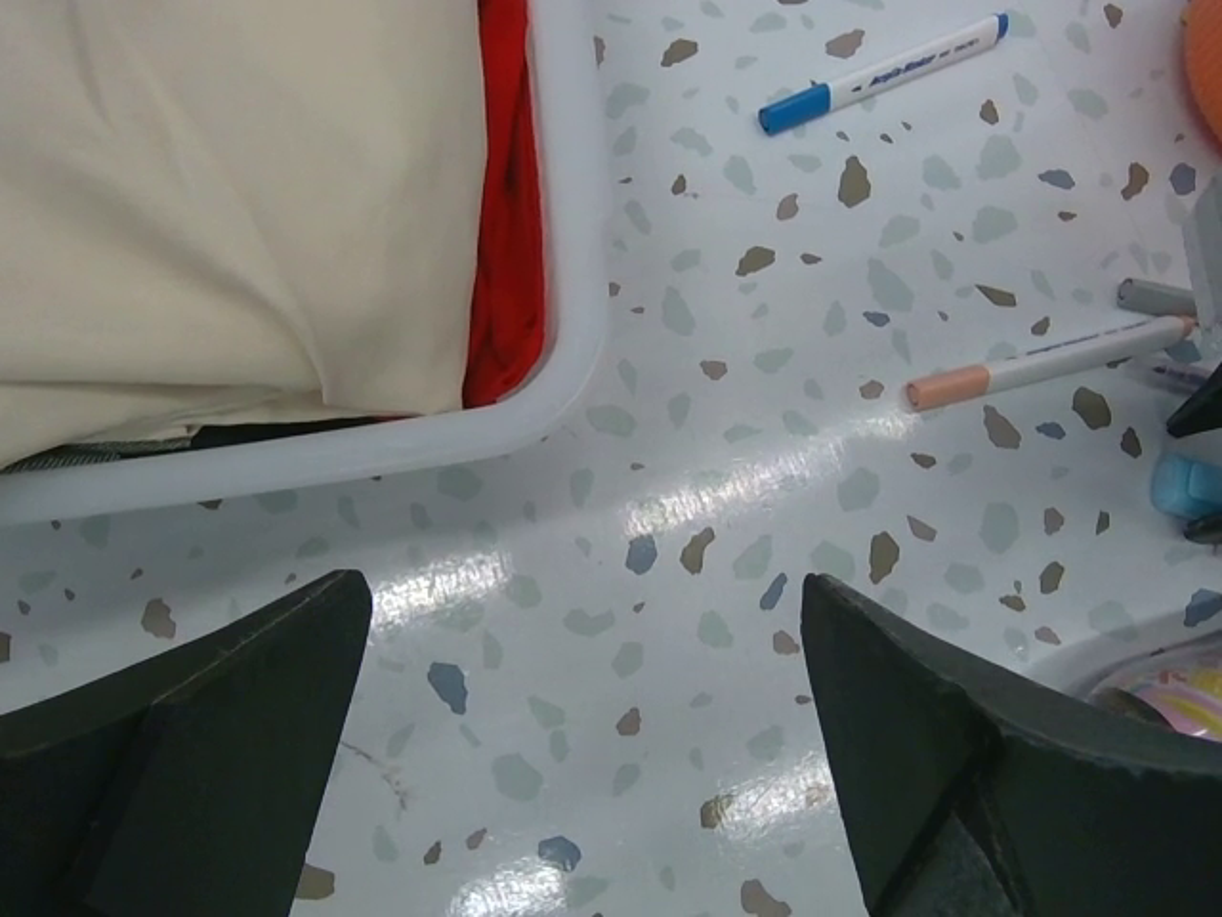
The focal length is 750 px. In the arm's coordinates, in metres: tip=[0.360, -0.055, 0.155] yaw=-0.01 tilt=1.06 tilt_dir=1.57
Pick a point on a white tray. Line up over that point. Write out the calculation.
White tray: pixel (556, 365)
Where the gripper would land: (603, 607)
Gap right in the picture ≈ -0.010 m
Gap up in the picture ≈ 0.061 m
Picture right, in the arm's axes = (cos(yaw), sin(yaw)) = (cos(-0.01), sin(-0.01)) = (1.000, -0.010)
Picture up, in the arm's axes = (-sin(yaw), cos(yaw)) = (0.010, 1.000)
Move = gap right · picture right + gap up · picture up = -0.010 · (1.000, -0.010) + 0.061 · (0.010, 1.000) = (-0.009, 0.061) m
Goal = tip + move = (0.360, -0.055) + (-0.009, 0.061) = (0.351, 0.006) m
Distance to move = √((-0.009)² + 0.061²) = 0.062 m
Already lined up (within 0.02 m)? 0.062 ≥ 0.02, so no
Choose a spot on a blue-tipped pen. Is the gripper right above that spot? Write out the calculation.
Blue-tipped pen: pixel (879, 79)
Where the gripper would land: (603, 607)
Gap right in the picture ≈ 0.123 m
Gap up in the picture ≈ 0.231 m
Picture right, in the arm's axes = (cos(yaw), sin(yaw)) = (cos(-0.01), sin(-0.01)) = (1.000, -0.010)
Picture up, in the arm's axes = (-sin(yaw), cos(yaw)) = (0.010, 1.000)
Move = gap right · picture right + gap up · picture up = 0.123 · (1.000, -0.010) + 0.231 · (0.010, 1.000) = (0.125, 0.230) m
Goal = tip + move = (0.360, -0.055) + (0.125, 0.230) = (0.485, 0.175) m
Distance to move = √(0.125² + 0.230²) = 0.262 m
Lined up (within 0.02 m)? 0.262 ≥ 0.02, so no
